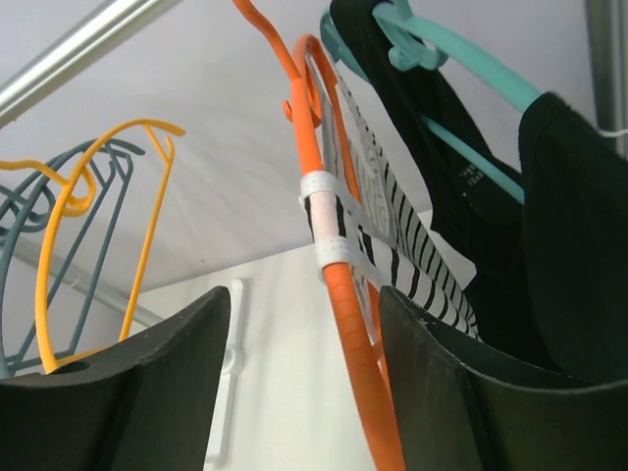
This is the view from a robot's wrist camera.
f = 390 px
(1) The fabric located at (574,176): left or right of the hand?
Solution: Right.
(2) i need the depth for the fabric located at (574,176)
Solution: 0.147 m.
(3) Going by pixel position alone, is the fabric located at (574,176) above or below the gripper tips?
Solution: Above.
